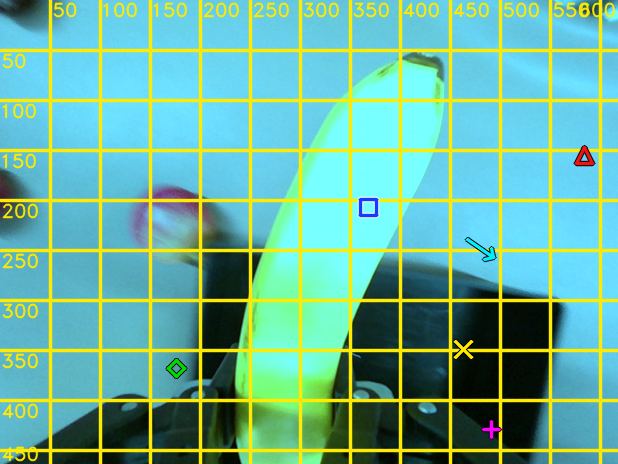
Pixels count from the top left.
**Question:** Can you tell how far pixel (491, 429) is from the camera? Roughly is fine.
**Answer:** Approximately 38 cm

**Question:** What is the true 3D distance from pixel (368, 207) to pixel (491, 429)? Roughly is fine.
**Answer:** Approximately 37 cm

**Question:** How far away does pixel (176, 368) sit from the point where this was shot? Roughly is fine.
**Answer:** Approximately 43 cm

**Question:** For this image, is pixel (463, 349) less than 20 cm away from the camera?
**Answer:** No

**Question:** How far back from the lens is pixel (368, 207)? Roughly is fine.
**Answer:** Approximately 11 cm

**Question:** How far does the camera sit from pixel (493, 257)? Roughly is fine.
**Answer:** Approximately 42 cm

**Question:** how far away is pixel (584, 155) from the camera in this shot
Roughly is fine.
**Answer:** Approximately 41 cm

